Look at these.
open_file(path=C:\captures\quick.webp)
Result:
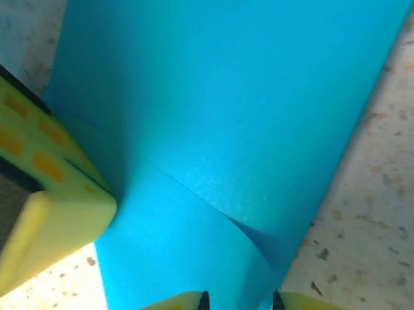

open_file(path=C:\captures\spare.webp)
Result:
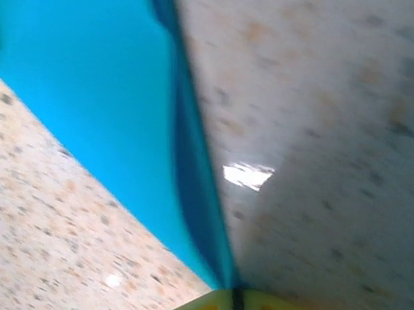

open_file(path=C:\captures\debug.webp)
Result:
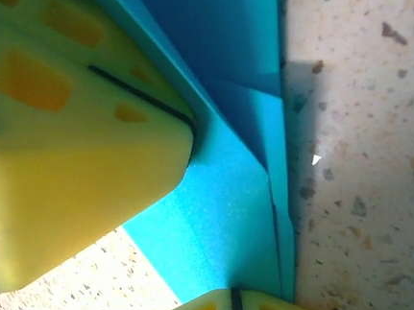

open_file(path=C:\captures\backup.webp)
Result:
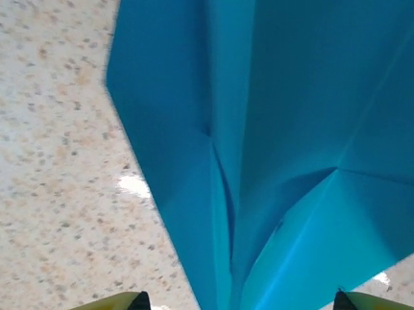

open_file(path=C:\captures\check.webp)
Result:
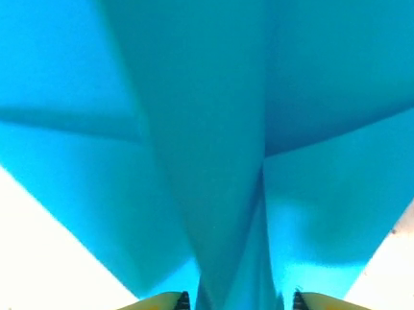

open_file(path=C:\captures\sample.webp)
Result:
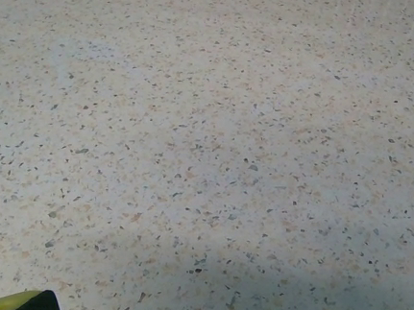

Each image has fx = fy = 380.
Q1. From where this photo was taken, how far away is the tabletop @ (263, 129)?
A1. 0.238 metres

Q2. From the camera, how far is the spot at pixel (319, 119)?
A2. 0.243 metres

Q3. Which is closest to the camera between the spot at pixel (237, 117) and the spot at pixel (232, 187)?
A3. The spot at pixel (232, 187)

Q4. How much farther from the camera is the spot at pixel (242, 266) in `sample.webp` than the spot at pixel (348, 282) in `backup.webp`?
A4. 0.050 metres

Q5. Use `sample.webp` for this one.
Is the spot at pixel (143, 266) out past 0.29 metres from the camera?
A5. Nope

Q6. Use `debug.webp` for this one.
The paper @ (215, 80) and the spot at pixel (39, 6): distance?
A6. 0.032 metres

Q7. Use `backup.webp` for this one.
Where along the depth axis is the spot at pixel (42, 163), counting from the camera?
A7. 0.179 metres

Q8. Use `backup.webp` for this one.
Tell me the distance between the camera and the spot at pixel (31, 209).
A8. 0.189 metres

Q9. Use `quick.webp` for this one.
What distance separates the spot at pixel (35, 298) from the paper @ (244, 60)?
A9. 0.121 metres

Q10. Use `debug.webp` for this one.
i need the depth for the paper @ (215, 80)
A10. 0.070 metres

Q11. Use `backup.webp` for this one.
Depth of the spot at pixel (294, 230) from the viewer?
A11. 0.134 metres

